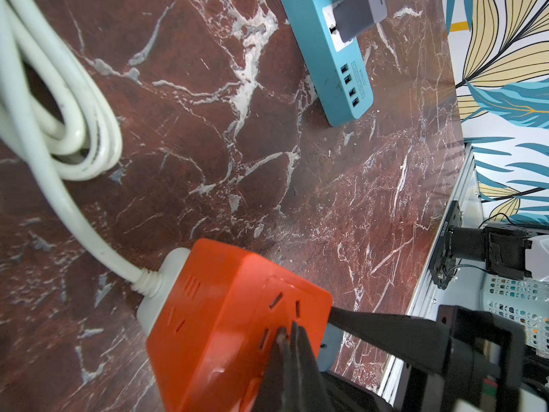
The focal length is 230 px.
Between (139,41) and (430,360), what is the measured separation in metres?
0.225

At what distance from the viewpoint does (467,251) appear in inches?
17.28

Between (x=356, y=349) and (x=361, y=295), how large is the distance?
0.064 meters

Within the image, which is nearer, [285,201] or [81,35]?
[81,35]

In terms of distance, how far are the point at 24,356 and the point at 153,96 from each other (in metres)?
0.142

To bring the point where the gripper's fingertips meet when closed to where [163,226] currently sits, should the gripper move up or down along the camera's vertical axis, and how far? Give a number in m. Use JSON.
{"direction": "up", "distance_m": 0.038}

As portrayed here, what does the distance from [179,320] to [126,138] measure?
0.336ft

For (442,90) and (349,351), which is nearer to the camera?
(349,351)

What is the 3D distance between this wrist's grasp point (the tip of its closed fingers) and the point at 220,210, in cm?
10.5

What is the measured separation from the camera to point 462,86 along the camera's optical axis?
0.565 metres

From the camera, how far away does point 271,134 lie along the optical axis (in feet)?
0.671

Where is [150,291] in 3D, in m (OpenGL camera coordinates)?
(-0.071, -0.046, -0.138)

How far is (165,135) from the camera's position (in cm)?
15.4

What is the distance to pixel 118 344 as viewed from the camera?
0.464 feet

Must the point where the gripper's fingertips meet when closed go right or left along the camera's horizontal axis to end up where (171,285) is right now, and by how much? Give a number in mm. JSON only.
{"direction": "left", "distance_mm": 65}

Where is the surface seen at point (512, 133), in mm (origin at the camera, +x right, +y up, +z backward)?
(612, 174, -551)

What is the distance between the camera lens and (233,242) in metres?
0.184

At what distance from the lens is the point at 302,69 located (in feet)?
0.738

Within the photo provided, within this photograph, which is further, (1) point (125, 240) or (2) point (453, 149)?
(2) point (453, 149)

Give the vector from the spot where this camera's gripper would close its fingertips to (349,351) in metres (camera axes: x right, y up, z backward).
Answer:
(0.088, -0.120, -0.188)

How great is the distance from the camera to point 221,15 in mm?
174

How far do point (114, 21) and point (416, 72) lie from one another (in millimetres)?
442

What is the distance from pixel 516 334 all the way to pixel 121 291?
0.670 ft

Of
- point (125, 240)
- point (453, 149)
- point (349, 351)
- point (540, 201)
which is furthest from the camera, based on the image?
point (540, 201)

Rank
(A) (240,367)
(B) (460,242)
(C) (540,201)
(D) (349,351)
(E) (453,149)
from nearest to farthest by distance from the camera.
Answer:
(A) (240,367), (D) (349,351), (B) (460,242), (E) (453,149), (C) (540,201)

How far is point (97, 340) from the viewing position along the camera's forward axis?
135 millimetres

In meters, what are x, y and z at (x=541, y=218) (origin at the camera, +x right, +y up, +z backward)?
(0.776, -0.035, -0.617)
